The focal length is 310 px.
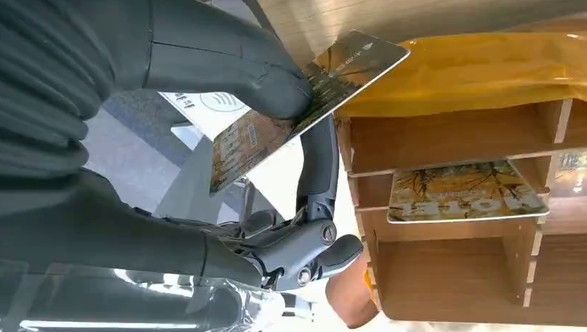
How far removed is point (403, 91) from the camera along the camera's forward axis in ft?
0.493

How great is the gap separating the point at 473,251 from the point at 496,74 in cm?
15.4

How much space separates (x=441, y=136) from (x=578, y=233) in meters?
0.157

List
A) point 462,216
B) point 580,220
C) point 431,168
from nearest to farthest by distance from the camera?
point 462,216, point 431,168, point 580,220

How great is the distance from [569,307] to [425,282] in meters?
0.088

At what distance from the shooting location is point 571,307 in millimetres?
200

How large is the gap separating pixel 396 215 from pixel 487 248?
16.2cm

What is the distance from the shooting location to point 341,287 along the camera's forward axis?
0.585 meters

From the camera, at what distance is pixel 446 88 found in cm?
14.4

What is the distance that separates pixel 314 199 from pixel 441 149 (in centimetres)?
7.5

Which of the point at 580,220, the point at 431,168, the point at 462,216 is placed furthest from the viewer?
the point at 580,220

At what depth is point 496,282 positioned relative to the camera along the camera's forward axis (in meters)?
0.222

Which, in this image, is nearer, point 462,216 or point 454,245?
point 462,216

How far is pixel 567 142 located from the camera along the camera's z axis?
13.8cm

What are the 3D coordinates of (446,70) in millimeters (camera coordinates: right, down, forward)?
(74, -46, 149)

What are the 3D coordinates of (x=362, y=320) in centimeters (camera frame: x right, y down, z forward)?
(13.8, 30.7, 61.3)

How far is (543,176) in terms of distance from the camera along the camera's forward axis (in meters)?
0.152

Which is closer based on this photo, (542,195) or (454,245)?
(542,195)

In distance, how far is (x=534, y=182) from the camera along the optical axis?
0.155m

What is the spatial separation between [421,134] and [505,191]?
0.052 metres

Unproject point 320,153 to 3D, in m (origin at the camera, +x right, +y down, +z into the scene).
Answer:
(0.012, -0.005, 0.132)

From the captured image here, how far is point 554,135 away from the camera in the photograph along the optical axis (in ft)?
0.453
